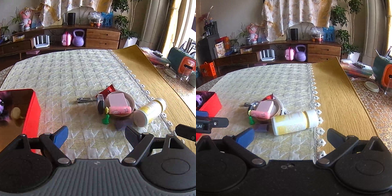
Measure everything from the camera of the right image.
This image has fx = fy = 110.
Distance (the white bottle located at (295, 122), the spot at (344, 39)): 172.7 cm
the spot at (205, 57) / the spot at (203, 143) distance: 283.4 cm
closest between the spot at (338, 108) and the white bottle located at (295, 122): the white bottle located at (295, 122)
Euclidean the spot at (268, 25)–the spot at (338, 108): 180.8 cm
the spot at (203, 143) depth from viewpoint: 6.2 cm
